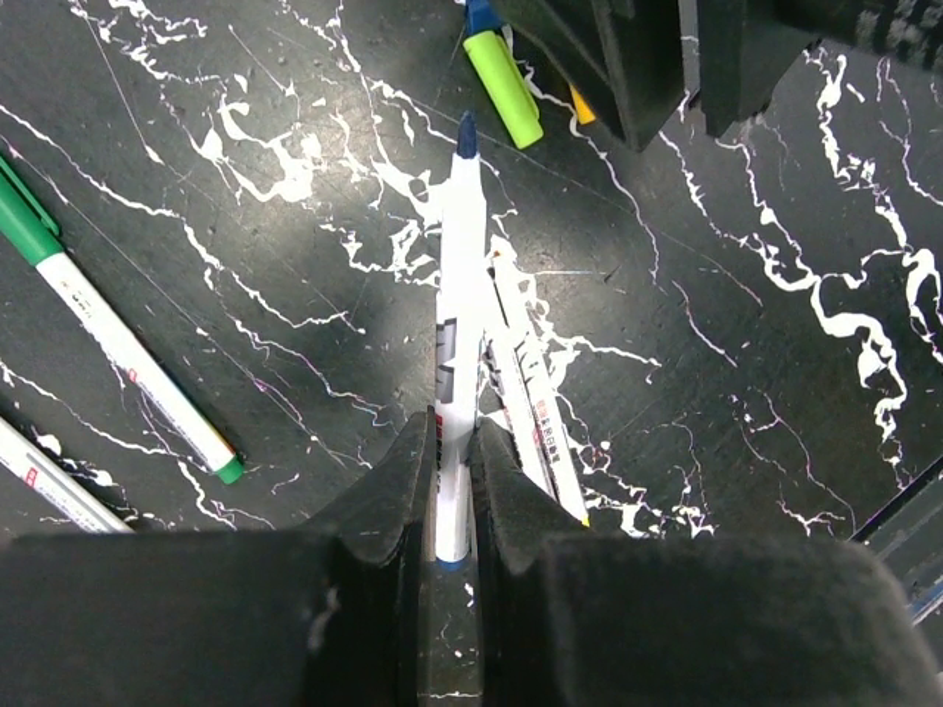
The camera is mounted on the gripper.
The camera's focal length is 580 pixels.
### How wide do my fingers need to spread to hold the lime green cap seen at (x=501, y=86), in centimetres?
roughly 1.3cm

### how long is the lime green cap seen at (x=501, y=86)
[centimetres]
Probably 4.1cm.

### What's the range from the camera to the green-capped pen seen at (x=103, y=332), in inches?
The camera is 7.8in from the green-capped pen seen at (x=103, y=332).

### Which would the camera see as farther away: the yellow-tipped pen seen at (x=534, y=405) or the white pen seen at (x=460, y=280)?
The yellow-tipped pen is further away.

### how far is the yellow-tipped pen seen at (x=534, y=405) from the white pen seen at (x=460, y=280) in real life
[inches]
The distance is about 5.4in.

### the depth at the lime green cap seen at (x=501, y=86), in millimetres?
The lime green cap seen at (x=501, y=86) sits about 206mm away.

